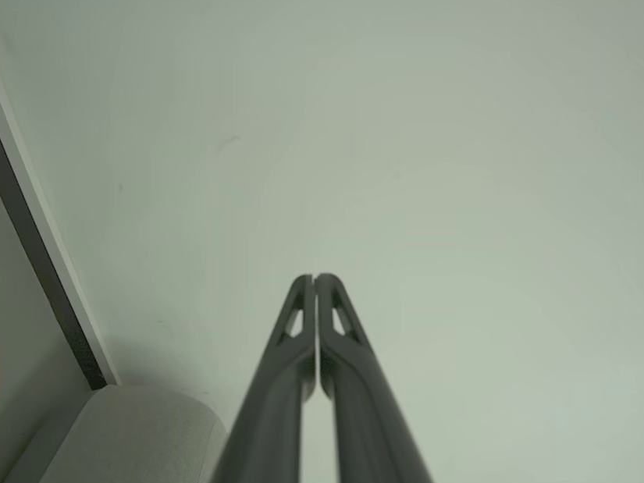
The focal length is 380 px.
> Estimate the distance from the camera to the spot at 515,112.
20.8 inches or so.
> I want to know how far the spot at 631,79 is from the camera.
The spot at 631,79 sits about 19.9 inches away.
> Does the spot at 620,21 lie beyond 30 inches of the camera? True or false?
False
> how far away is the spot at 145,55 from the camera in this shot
Its depth is about 19.1 inches.
